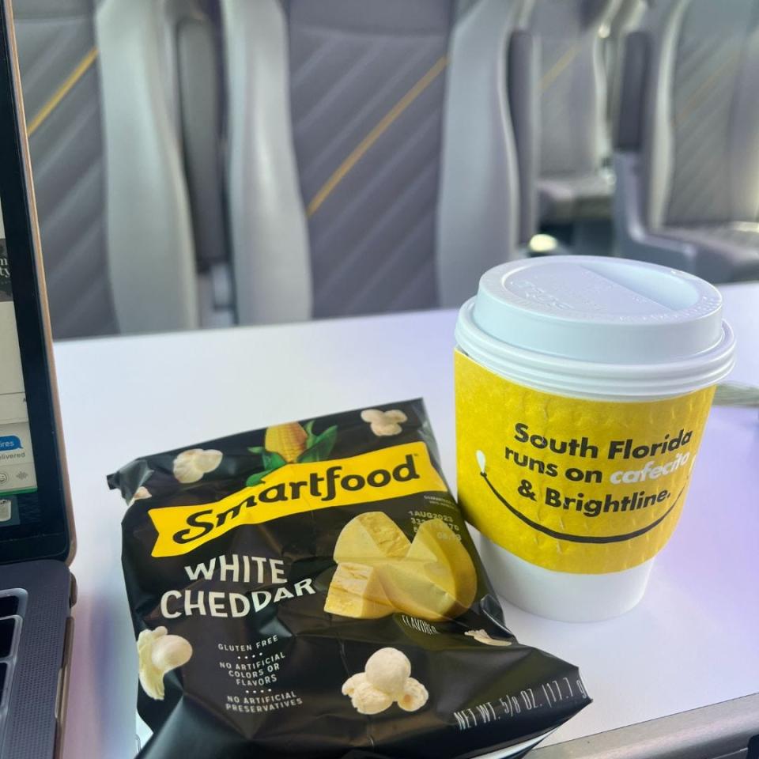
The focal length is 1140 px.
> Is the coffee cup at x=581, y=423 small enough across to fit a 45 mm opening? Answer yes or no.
No.
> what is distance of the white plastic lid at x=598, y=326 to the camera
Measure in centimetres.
Close to 35.4 cm.
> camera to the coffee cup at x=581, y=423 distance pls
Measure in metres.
0.362 m from the camera.
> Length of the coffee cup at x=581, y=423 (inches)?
Looks like 4.7 in.
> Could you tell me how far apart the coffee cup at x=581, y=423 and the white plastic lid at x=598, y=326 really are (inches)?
About 1.2 in apart.
